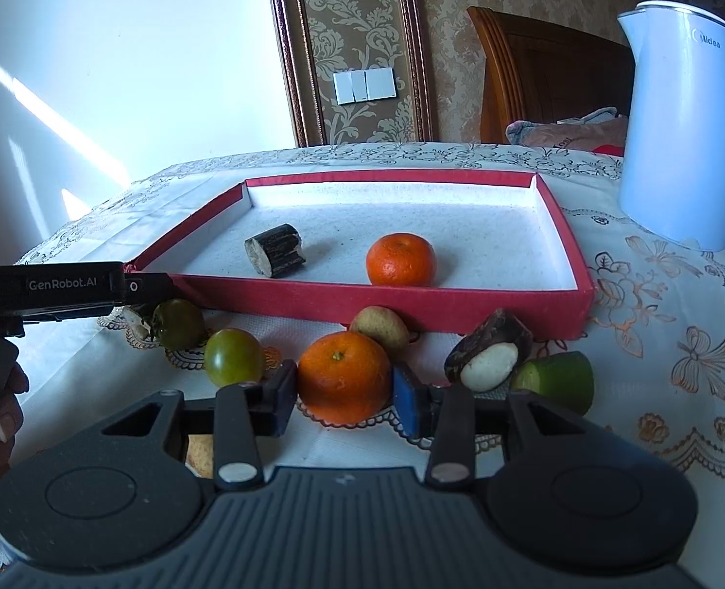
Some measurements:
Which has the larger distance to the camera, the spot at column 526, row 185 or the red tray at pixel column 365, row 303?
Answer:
The spot at column 526, row 185
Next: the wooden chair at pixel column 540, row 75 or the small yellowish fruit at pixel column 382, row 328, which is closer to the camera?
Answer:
The small yellowish fruit
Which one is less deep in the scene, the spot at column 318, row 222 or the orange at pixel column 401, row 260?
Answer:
The orange at pixel column 401, row 260
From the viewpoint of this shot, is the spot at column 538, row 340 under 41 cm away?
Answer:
Yes
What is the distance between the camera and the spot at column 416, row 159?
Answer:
48.4 cm
